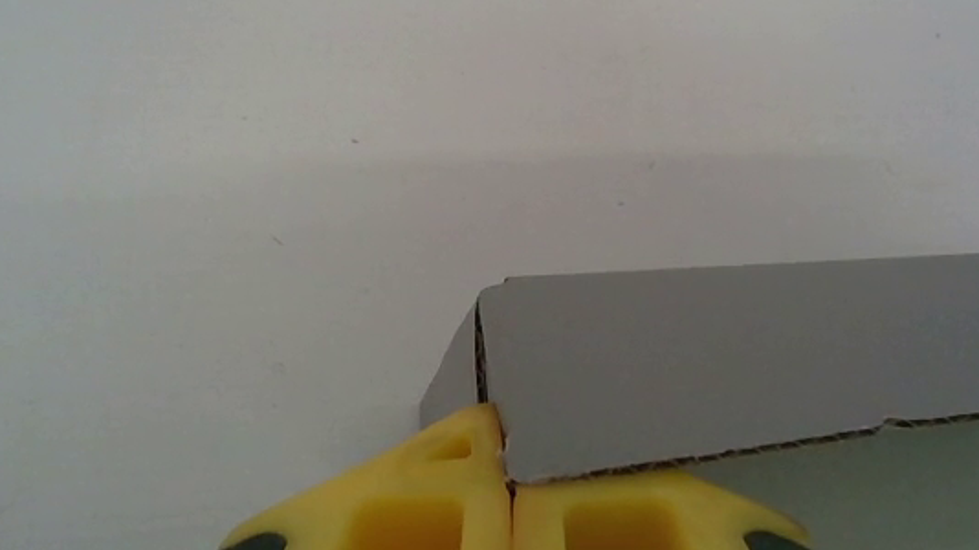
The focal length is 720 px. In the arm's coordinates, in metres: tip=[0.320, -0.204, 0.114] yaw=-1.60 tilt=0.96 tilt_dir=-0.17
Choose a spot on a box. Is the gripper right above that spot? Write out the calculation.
Box: pixel (706, 384)
Where the gripper would land: (446, 510)
Gap right in the image ≈ 0.023 m
Gap up in the image ≈ 0.009 m
Image right, in the arm's axes = (cos(yaw), sin(yaw)) = (cos(-1.60), sin(-1.60)) = (-0.029, -1.000)
Image up, in the arm's axes = (-sin(yaw), cos(yaw)) = (1.000, -0.029)
Move = gap right · image right + gap up · image up = 0.023 · (-0.029, -1.000) + 0.009 · (1.000, -0.029) = (0.008, -0.023) m
Goal = tip + move = (0.320, -0.204) + (0.008, -0.023) = (0.328, -0.227) m
Length of the move = √(0.008² + (-0.023)²) = 0.024 m
Lined up (within 0.02 m)? 0.024 ≥ 0.02, so no
